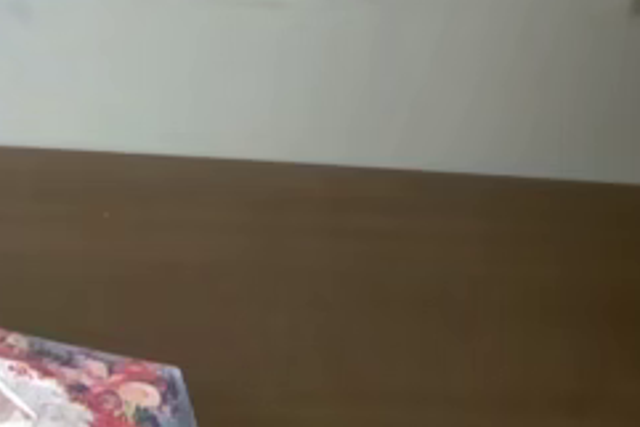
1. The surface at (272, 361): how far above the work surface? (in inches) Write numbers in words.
zero inches
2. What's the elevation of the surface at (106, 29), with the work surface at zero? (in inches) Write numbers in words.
four inches
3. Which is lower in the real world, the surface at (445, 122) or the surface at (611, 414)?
the surface at (611, 414)
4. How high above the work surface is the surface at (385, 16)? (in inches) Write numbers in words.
four inches
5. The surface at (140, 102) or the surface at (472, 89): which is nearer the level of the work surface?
the surface at (140, 102)
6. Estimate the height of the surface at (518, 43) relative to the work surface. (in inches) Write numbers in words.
four inches
